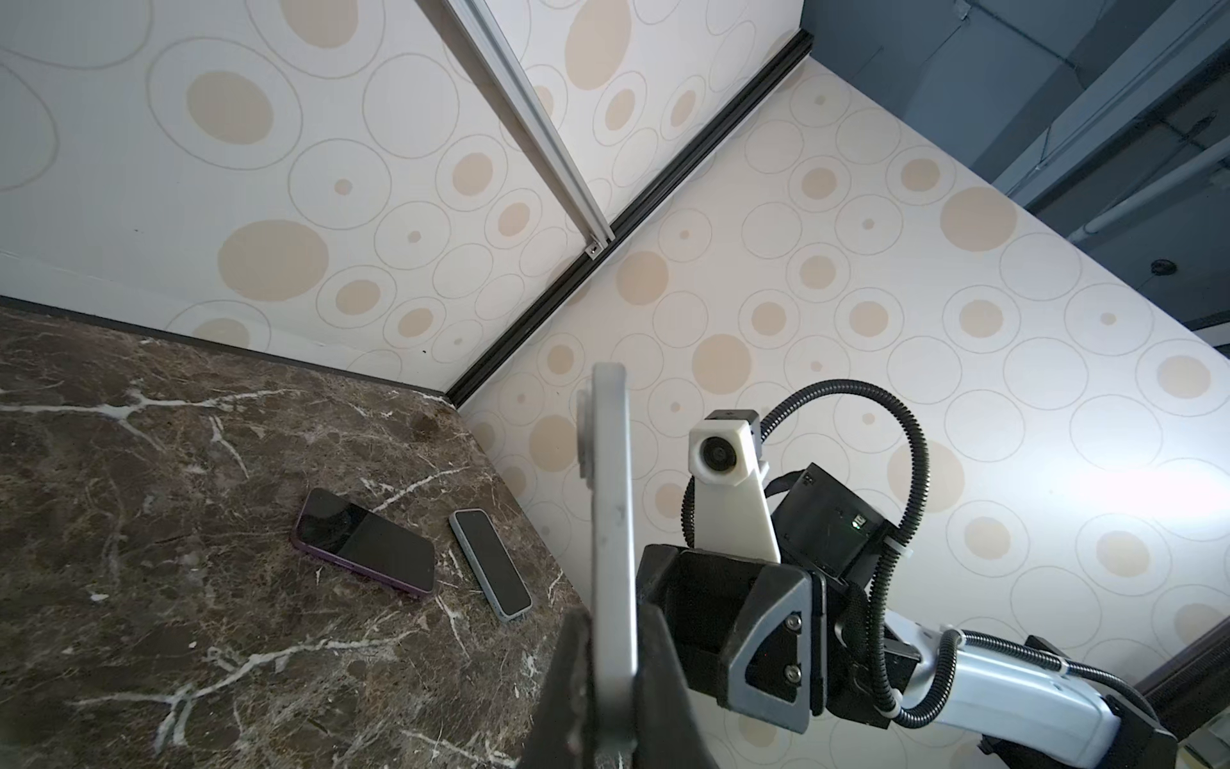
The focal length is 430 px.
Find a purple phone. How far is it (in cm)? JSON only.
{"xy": [339, 532], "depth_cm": 41.4}
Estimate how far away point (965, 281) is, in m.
0.679
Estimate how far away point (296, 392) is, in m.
0.511
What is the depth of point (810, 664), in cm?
20.8
